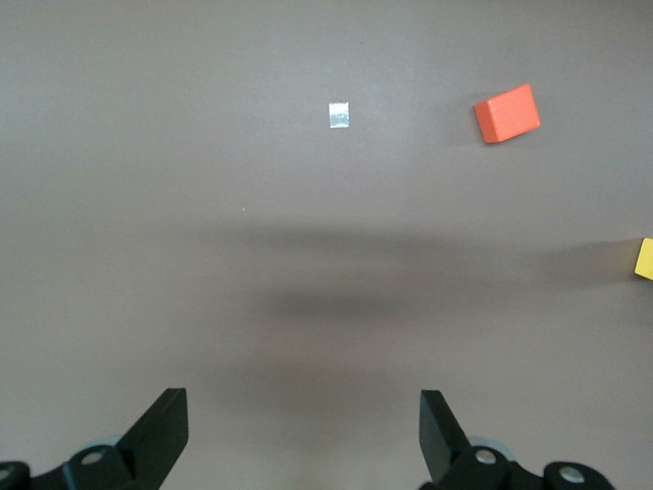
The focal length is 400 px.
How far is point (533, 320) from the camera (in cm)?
55.5
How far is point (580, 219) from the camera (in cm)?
51.8
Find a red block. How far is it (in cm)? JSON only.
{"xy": [508, 114], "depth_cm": 44.9}
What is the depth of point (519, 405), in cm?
58.8
